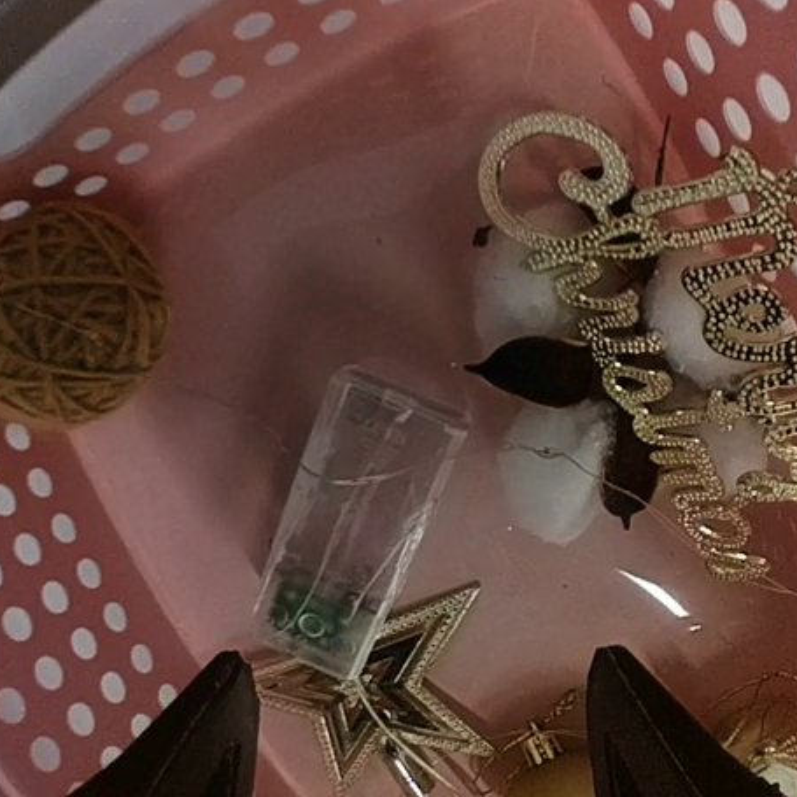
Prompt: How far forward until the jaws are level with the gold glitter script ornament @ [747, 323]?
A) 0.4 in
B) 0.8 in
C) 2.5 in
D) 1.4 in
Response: D)

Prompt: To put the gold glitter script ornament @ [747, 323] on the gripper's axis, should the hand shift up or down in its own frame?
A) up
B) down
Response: A)

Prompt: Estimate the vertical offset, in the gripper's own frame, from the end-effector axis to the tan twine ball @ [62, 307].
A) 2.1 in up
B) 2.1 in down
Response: A)

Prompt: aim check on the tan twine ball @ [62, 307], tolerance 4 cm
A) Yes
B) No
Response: B)

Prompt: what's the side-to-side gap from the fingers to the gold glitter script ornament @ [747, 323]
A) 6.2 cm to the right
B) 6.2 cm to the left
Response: A)

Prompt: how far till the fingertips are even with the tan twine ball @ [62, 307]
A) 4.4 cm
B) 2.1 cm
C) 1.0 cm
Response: A)

